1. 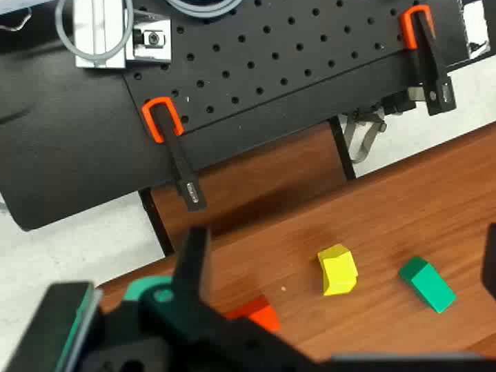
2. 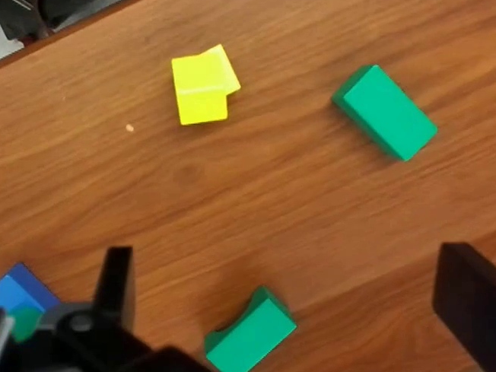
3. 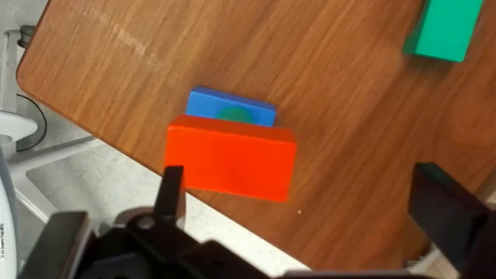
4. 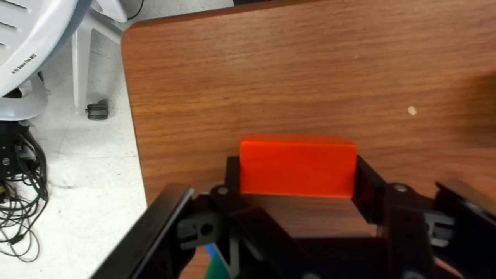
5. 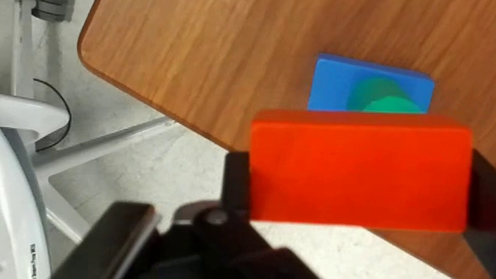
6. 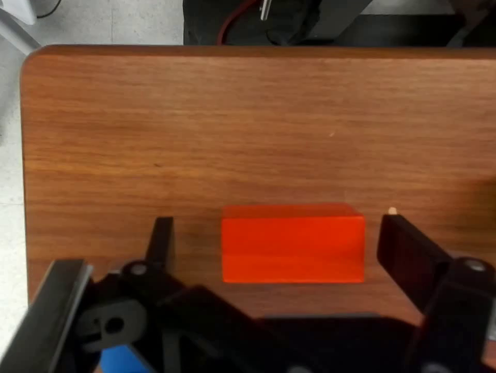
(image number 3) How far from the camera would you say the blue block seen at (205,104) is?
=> Roughly 10.7 in.
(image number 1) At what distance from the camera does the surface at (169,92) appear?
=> Roughly 19.2 in.
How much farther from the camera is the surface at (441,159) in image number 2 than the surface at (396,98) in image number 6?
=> 9.0 in.
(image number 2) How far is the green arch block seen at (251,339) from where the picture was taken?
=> Roughly 14.8 in.
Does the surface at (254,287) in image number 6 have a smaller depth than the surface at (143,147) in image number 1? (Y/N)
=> Y.
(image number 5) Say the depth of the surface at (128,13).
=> Roughly 12.0 in.
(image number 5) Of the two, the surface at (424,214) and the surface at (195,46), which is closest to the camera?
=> The surface at (424,214).
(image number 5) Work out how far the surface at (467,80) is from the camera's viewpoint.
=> Roughly 11.2 in.
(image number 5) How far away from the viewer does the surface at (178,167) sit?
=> Roughly 45.0 in.
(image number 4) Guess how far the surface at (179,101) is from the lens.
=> Roughly 7.7 in.
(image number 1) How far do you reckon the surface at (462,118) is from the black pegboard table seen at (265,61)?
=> Roughly 45.1 in.
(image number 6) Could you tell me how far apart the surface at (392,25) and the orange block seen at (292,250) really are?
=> Roughly 34.6 in.
